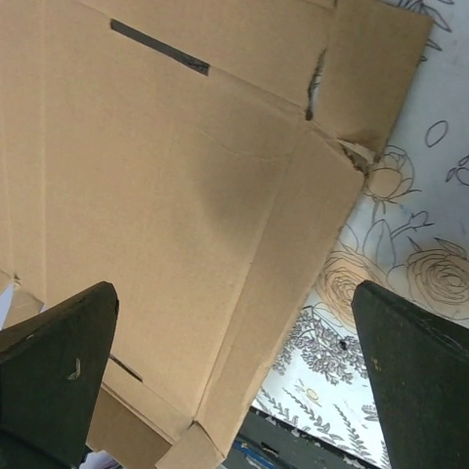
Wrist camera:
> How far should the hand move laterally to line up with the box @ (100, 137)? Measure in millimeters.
Left 64 millimeters
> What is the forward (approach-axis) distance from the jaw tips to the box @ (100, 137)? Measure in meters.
About 0.081 meters
